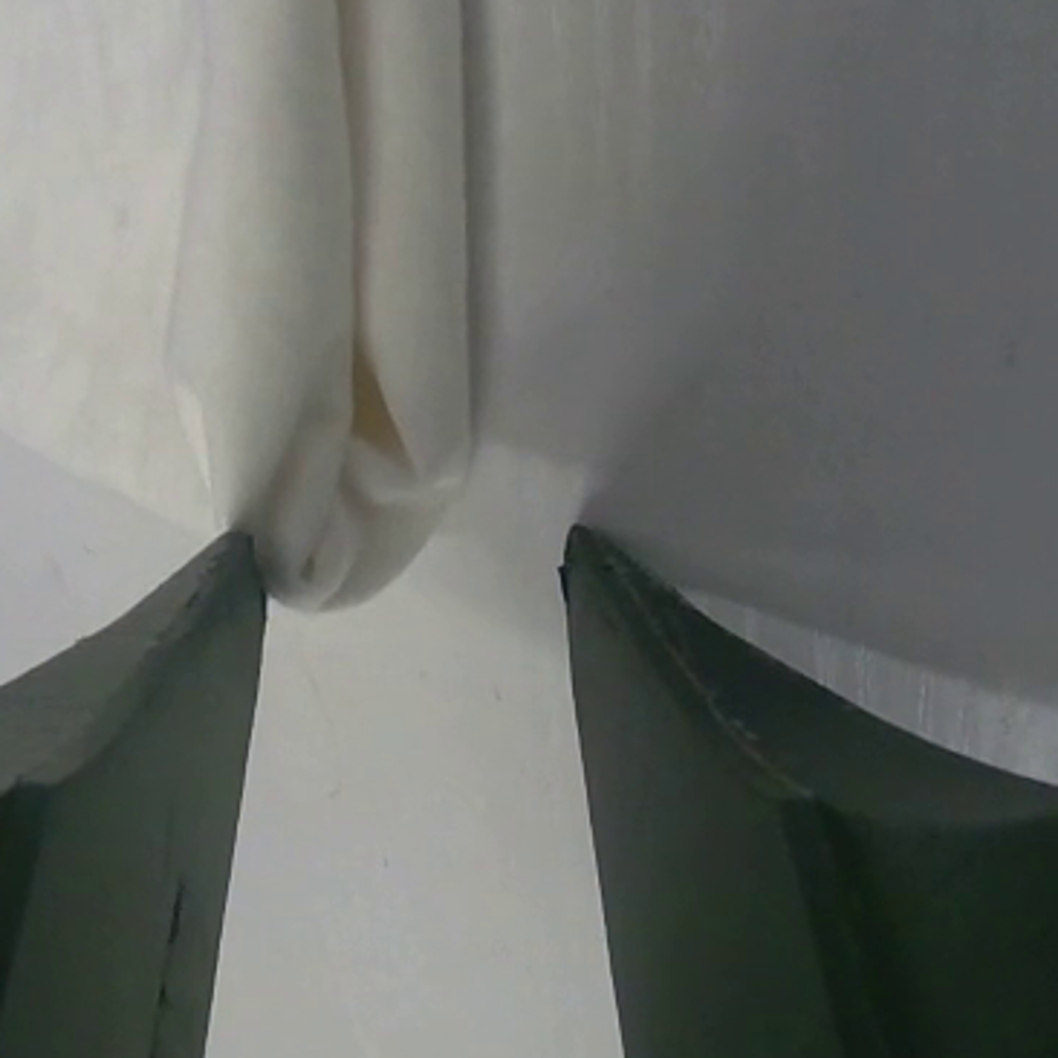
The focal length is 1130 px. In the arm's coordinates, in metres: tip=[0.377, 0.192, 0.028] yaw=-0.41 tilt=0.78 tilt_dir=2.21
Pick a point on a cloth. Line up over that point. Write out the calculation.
Cloth: at (39, 33)
Spot straight below the gripper: (450, 530)
Offset right in the picture: about -0.068 m
Offset up in the picture: about 0.059 m
Picture right, in the arm's axes = (cos(yaw), sin(yaw)) = (cos(-0.41), sin(-0.41)) = (0.917, -0.399)
Picture up, in the arm's axes = (-sin(yaw), cos(yaw)) = (0.399, 0.917)
Move = offset right * picture right + offset up * picture up = -0.068 * (0.917, -0.399) + 0.059 * (0.399, 0.917) = (-0.039, 0.081) m
Target = tip + move = (0.377, 0.192) + (-0.039, 0.081) = (0.338, 0.273) m
Distance to move = sqrt((-0.039)^2 + 0.081^2) = 0.090 m
Lined up before the move (within 0.02 m)? 0.090 >= 0.02, so no
